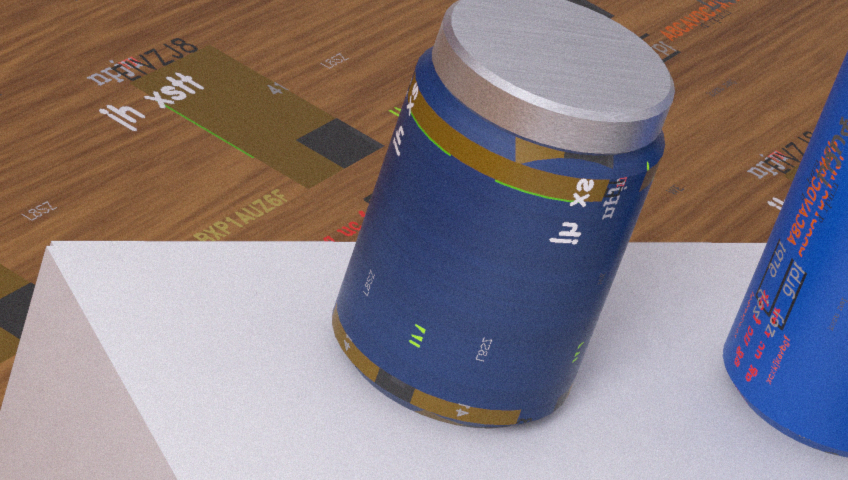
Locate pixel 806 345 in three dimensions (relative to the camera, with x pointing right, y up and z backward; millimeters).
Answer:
(122, -34, -990)

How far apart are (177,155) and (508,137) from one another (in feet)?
2.532

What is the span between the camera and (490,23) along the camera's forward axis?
0.930 metres

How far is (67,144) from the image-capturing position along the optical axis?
1.639 meters

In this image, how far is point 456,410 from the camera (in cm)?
94.9

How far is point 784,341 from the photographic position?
0.996 metres

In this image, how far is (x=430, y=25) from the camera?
6.173ft

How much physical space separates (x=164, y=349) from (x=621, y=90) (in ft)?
0.525

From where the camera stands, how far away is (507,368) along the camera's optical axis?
94.3cm

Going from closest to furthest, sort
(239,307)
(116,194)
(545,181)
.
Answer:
(545,181)
(239,307)
(116,194)

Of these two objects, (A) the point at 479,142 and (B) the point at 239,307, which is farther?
(B) the point at 239,307

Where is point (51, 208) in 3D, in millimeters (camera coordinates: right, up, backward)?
(-189, 16, -1581)

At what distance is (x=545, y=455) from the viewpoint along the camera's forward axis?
3.149ft

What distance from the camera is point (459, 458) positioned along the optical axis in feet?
3.099

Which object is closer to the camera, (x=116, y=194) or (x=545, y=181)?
(x=545, y=181)

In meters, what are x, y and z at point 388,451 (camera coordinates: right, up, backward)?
(-0.011, -0.064, -0.936)

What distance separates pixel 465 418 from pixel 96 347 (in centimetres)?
11.4

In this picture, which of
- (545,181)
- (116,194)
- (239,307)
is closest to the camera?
(545,181)

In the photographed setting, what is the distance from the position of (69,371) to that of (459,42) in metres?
0.161

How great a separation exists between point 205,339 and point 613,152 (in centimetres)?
14.3

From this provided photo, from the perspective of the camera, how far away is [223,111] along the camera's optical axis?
1.718 meters

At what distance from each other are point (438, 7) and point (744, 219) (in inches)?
9.69

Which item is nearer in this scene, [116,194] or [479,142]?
[479,142]
